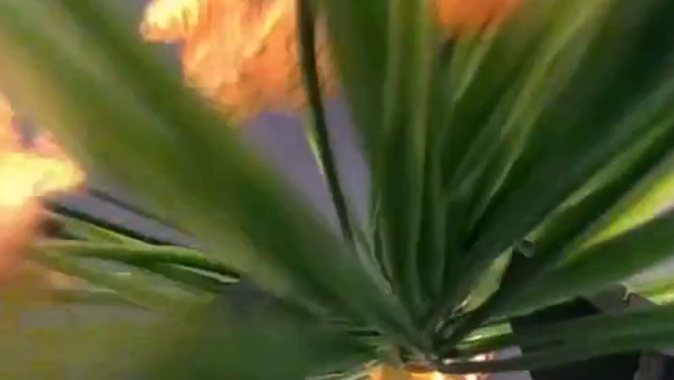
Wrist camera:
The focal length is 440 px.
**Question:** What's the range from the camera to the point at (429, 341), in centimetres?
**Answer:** The depth is 10.1 centimetres.

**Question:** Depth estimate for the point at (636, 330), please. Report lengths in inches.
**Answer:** That's 2.4 inches.

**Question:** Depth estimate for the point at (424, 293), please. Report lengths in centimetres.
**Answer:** Its depth is about 10.1 centimetres.

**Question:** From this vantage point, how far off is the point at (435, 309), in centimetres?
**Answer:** About 10.1 centimetres from the camera.

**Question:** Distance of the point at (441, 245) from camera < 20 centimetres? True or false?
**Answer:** true

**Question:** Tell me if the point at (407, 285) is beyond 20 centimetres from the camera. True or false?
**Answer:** false

